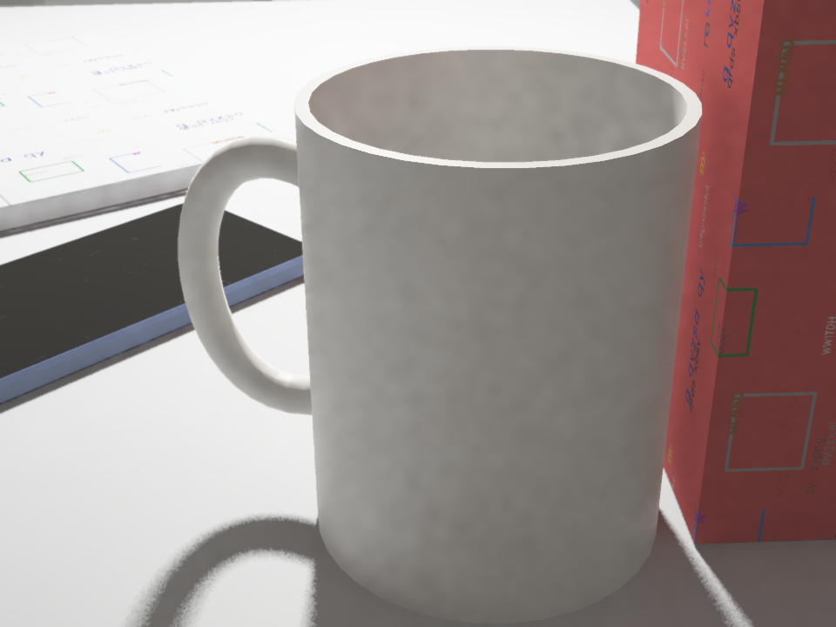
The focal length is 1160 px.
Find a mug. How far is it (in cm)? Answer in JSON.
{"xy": [475, 316], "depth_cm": 22.4}
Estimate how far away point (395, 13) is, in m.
0.782
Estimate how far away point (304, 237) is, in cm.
25.0
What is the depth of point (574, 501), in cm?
24.8
